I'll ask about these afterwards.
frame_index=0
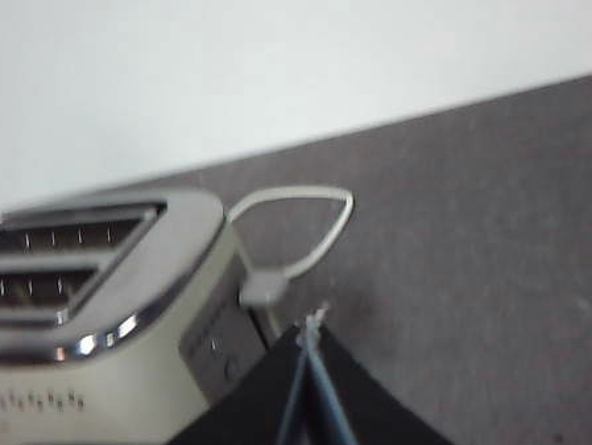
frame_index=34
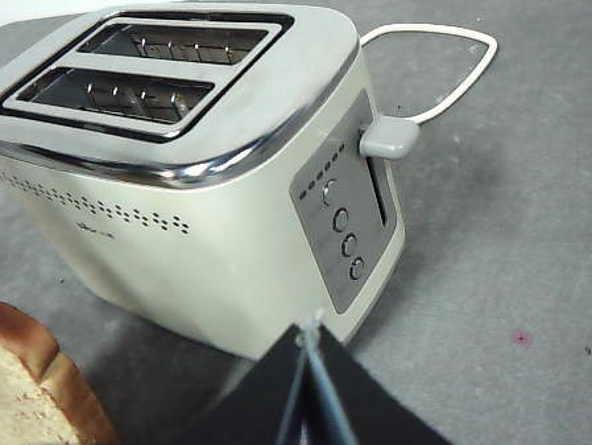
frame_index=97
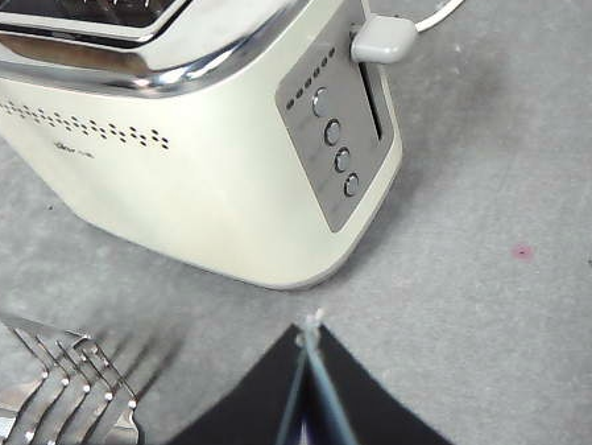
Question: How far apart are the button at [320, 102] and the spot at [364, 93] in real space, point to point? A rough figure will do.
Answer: About 0.04 metres.

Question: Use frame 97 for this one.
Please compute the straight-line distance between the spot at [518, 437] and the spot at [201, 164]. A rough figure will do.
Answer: 0.20 metres or so.

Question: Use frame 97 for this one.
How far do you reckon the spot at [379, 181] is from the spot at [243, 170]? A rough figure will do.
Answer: The distance is about 0.11 metres.

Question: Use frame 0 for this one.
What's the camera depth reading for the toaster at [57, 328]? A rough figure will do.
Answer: Its depth is about 0.31 metres.

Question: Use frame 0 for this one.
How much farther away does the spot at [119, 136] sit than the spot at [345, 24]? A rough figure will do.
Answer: That's about 0.13 metres.

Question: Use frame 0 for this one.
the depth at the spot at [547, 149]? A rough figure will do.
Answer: The spot at [547, 149] sits about 0.63 metres away.

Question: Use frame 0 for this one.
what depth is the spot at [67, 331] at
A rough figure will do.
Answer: Around 0.30 metres.

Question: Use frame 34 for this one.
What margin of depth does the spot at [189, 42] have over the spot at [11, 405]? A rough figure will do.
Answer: Close to 0.08 metres.

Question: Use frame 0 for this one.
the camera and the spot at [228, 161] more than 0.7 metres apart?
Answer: Yes.

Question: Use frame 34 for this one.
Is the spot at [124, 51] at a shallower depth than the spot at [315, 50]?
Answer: No.

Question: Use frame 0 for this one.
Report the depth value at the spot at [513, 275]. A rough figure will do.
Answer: 0.50 metres from the camera.

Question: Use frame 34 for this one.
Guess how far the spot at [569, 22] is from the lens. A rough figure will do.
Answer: Close to 0.57 metres.

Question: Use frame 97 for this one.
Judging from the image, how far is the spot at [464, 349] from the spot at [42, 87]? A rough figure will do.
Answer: It's about 0.25 metres.

